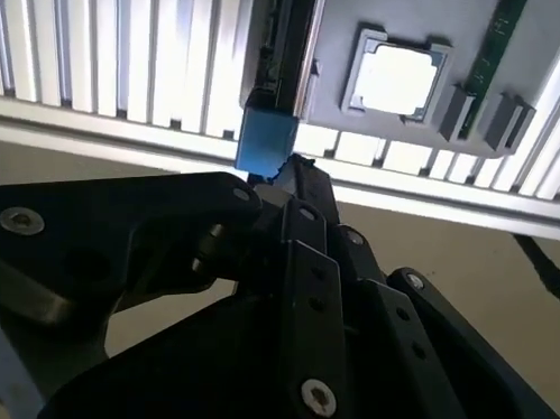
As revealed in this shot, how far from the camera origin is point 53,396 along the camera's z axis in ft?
0.190

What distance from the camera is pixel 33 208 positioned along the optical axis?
77mm

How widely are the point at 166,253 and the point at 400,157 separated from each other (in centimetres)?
27.9

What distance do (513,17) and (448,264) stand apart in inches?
49.57

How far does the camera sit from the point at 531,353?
162.6 centimetres

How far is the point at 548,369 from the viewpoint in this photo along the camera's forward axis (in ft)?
5.492

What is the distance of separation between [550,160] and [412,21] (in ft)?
0.538

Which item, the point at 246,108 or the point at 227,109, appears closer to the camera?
the point at 246,108

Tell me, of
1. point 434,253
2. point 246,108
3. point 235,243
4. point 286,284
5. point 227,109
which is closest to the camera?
point 286,284

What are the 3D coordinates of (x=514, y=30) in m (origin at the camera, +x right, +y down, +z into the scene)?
(0.143, -0.109, 0.265)

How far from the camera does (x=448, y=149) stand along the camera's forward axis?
33.2 cm

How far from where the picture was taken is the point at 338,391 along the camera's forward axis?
68mm

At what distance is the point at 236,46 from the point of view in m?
0.302

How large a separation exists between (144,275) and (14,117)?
1.041ft

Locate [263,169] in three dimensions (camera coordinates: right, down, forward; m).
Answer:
(-0.006, -0.015, 0.172)

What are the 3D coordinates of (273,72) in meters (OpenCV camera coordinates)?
(-0.002, -0.049, 0.157)

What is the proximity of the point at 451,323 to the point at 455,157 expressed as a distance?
0.874 feet

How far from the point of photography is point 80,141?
347mm

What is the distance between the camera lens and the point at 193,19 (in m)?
0.294

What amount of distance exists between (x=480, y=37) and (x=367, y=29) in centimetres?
7.5

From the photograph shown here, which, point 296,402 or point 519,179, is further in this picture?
point 519,179

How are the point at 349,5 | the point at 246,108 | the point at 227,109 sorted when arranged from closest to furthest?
the point at 246,108 < the point at 349,5 < the point at 227,109

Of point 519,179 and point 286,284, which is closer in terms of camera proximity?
point 286,284
